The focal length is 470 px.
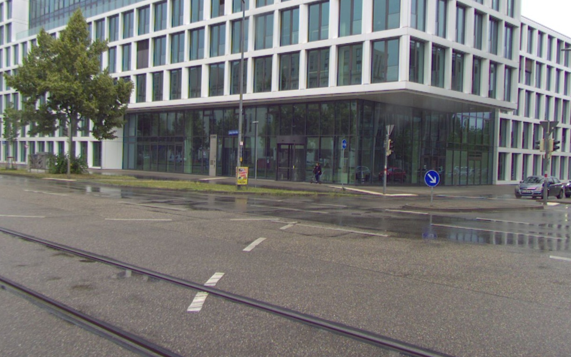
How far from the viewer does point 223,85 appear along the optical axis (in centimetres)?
4044

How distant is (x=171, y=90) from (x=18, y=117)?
51.5ft

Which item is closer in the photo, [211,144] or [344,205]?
[344,205]

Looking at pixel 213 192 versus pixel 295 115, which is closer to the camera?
pixel 213 192

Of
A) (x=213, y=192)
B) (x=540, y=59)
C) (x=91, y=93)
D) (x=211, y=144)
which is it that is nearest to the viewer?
(x=213, y=192)

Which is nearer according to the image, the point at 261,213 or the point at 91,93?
the point at 261,213

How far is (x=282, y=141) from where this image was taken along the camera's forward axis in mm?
38900

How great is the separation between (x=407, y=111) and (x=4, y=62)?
196 feet

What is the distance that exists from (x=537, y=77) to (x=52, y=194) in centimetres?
5448

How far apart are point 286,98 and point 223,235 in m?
28.8

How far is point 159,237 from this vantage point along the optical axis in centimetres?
825

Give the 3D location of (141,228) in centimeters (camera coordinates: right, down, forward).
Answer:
(-296, 99, 937)

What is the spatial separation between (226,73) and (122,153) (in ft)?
64.4

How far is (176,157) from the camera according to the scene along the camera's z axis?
47.6 metres

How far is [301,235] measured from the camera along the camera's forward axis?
979 centimetres

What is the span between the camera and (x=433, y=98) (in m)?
35.7

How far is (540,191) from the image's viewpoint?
30225 mm

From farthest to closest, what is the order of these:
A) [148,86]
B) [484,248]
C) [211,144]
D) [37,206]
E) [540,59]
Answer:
[540,59] → [148,86] → [211,144] → [37,206] → [484,248]

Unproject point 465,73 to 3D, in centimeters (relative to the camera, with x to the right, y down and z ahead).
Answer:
(1347, -761, 3657)

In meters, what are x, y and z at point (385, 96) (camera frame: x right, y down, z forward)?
(7.35, -5.82, 35.32)

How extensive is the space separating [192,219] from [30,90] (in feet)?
84.7

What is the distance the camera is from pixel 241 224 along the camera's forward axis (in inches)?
423

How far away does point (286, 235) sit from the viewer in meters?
9.52
